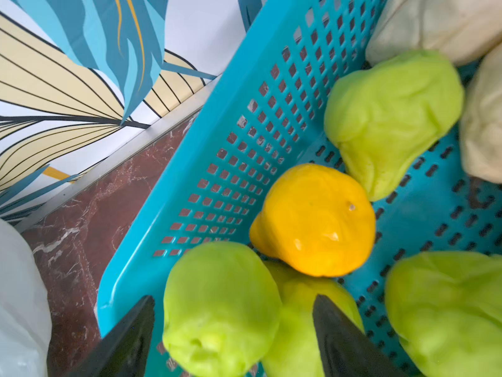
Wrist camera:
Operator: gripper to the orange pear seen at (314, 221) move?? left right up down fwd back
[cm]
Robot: Should be 4.7 cm right, 1.5 cm up and 4.0 cm forward.
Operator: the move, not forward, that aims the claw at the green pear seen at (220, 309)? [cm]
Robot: It needs 0.7 cm left and 0.5 cm down.
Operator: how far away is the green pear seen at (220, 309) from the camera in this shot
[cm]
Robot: Roughly 9.9 cm.
